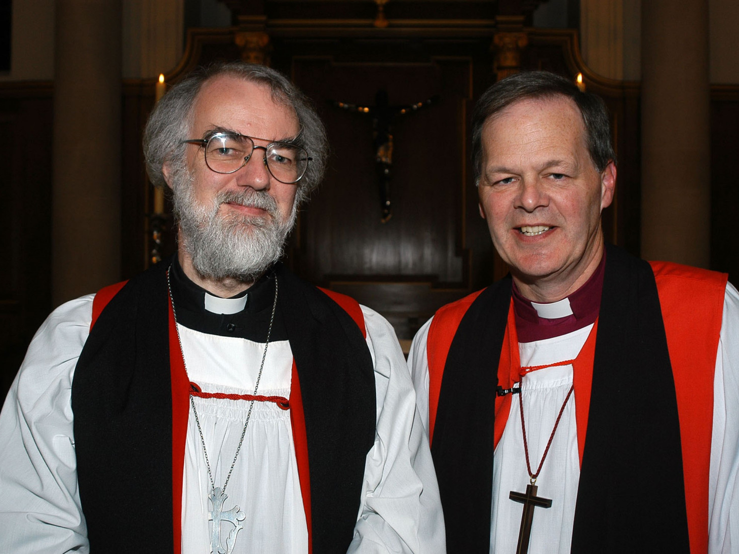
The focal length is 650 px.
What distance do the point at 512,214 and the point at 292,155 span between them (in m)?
0.75

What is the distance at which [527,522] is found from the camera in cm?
199

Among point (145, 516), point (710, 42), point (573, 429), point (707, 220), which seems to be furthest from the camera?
point (710, 42)

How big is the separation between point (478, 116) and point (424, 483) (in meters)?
1.29

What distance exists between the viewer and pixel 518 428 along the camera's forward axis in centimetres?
220

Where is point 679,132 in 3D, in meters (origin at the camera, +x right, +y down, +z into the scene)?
(2.38, -1.11, 5.02)

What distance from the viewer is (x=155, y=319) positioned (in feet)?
6.81

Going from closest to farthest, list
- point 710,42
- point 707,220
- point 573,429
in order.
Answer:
point 573,429, point 707,220, point 710,42

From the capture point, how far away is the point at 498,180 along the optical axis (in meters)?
2.21

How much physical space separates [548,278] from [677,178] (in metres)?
3.36

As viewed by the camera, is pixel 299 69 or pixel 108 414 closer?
pixel 108 414

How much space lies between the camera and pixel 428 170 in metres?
5.78

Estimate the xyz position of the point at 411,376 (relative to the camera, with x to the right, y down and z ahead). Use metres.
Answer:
(0.15, 0.36, 2.34)

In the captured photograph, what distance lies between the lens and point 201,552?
1.85 meters

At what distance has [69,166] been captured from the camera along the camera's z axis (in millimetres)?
5088

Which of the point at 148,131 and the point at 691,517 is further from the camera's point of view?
the point at 148,131

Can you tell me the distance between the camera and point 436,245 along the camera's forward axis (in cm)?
577

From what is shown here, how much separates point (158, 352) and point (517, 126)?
137 centimetres

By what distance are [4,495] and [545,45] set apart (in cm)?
544

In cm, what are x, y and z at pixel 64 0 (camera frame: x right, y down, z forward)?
(-243, -220, 518)

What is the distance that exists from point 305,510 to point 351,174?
13.8 feet

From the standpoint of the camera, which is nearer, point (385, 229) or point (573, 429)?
point (573, 429)

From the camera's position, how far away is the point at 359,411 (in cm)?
199
